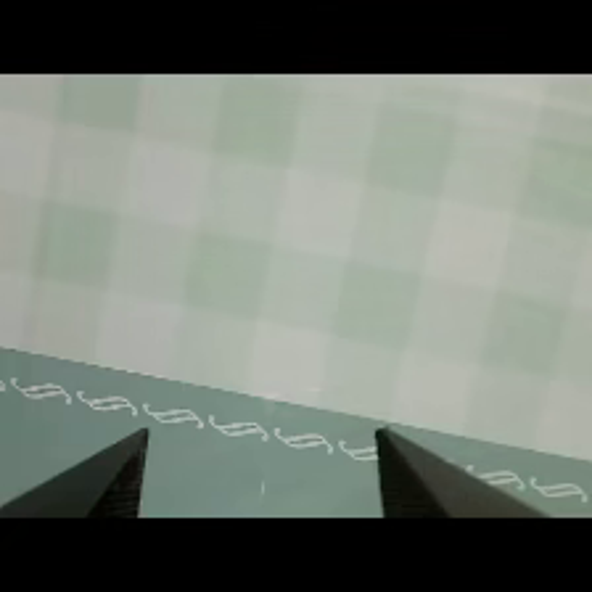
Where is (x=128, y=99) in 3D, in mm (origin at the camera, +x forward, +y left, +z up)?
(307, 65, 117)

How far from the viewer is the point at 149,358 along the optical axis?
32.4 cm

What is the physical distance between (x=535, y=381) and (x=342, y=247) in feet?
0.42

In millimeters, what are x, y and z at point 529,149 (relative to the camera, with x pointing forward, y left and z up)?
(311, -140, 92)

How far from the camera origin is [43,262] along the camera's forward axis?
1.039ft

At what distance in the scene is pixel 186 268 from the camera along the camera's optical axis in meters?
0.32

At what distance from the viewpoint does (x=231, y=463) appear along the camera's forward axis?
331 millimetres

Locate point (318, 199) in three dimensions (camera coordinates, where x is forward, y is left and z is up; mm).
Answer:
(314, -32, 67)

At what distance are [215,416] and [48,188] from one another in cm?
14.7

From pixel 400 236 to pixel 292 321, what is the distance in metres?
0.07

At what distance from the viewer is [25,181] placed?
0.31 m

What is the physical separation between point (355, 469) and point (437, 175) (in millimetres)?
162

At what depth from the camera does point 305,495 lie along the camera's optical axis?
0.33 m

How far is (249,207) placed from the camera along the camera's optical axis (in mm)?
314

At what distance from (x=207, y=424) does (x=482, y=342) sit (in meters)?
0.15

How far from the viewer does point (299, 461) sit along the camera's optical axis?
0.33 meters

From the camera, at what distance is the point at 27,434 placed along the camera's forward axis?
0.33 metres

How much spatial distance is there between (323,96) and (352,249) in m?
0.08
